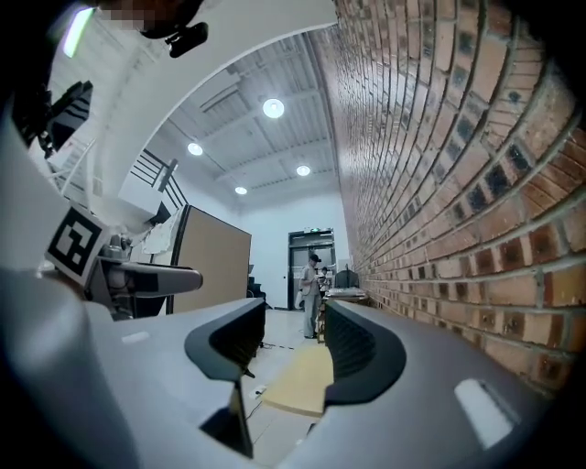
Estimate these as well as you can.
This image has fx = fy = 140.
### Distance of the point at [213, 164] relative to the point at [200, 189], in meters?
1.261 meters

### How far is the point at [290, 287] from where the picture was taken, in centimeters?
535.3 centimeters

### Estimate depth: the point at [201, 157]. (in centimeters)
463.0 centimeters

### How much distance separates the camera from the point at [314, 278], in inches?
110.7 inches

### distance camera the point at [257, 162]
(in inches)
201.9 inches

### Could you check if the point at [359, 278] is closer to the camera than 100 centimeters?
No

